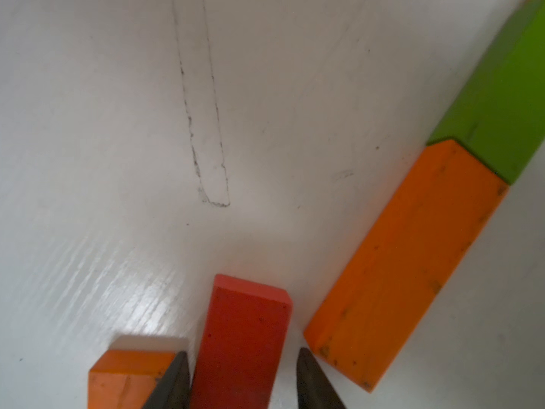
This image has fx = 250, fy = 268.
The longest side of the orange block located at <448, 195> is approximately 3 inches.
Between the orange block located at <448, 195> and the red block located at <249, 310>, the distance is 3 inches.
